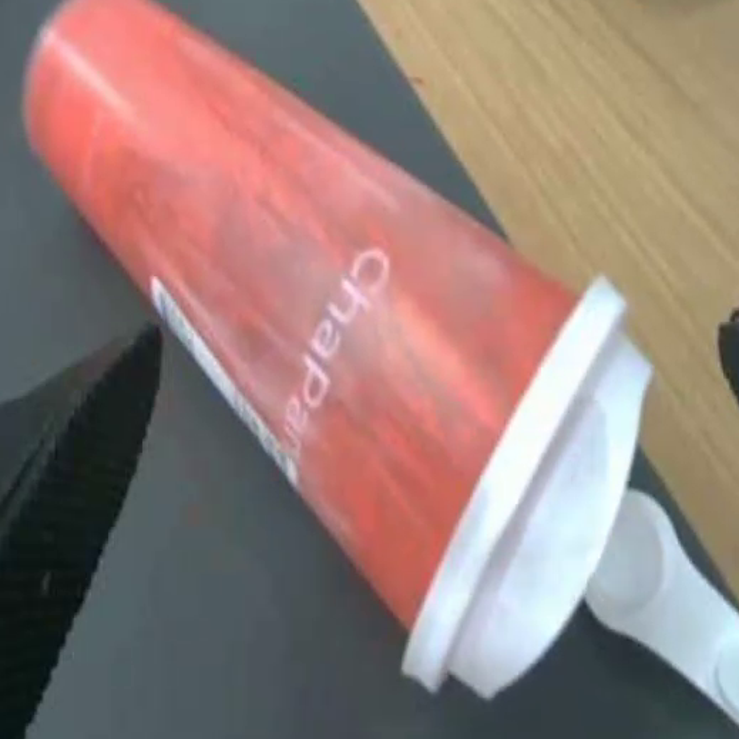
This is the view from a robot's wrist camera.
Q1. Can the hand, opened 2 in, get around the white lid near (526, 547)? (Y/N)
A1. Y

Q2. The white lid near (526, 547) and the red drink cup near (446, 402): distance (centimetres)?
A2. Straight line: 2.9 cm.

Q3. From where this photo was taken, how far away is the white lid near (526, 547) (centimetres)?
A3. It's about 15.0 cm away.

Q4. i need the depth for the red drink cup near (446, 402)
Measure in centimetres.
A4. I'd estimate 15.4 cm.

